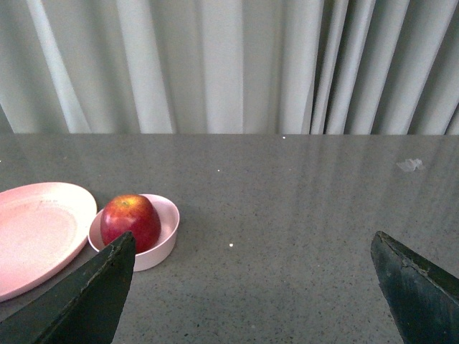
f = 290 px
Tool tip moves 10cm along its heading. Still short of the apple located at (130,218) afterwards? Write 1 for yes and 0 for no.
1
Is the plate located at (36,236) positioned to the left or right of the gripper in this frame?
left
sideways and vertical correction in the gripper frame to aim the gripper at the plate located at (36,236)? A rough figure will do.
11in to the left, then 8in down
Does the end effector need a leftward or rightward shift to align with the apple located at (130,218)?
left
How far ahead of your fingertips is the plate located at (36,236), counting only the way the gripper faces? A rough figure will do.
9in
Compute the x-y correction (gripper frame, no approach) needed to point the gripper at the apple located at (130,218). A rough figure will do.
5in to the left, then 6in down
